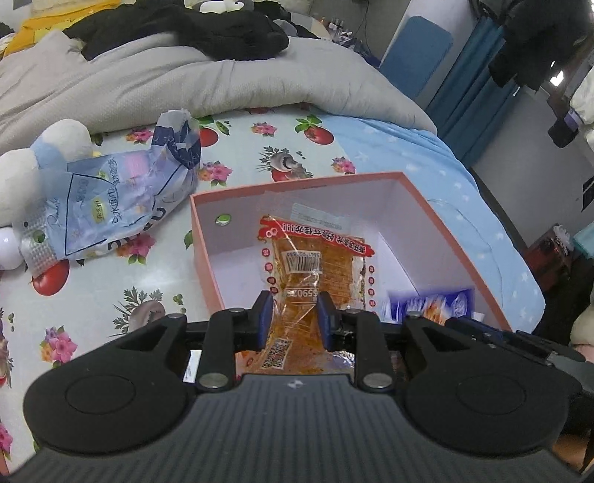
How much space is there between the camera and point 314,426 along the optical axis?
45mm

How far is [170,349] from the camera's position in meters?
0.072

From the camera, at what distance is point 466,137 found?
6.160 ft

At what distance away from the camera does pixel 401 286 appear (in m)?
0.412

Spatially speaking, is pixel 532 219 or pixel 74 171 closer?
pixel 74 171

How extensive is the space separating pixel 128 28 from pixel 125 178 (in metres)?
0.536

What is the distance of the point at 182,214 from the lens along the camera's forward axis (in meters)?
0.384

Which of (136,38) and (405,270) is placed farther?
(136,38)

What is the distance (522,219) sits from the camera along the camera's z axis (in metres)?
1.683

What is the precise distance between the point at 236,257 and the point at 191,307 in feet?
0.301

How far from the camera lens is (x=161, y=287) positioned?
1.033 ft

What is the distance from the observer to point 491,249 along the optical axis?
55.5cm

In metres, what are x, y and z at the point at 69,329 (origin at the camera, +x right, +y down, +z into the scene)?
(-0.277, 0.116, 0.237)

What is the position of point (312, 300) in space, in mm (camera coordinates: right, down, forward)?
(8, 38, 157)

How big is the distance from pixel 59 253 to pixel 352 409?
1.293 ft

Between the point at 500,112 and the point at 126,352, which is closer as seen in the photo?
the point at 126,352

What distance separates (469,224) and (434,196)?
11.2cm

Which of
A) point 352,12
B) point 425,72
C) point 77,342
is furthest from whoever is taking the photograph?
point 352,12

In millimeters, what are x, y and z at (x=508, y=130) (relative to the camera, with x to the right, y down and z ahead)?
(1662, -815, 1618)

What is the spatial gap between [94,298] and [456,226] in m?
0.681

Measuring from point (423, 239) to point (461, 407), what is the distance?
371 millimetres

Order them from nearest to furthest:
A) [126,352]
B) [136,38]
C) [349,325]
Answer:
[126,352] → [349,325] → [136,38]

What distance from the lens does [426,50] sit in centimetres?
124.1
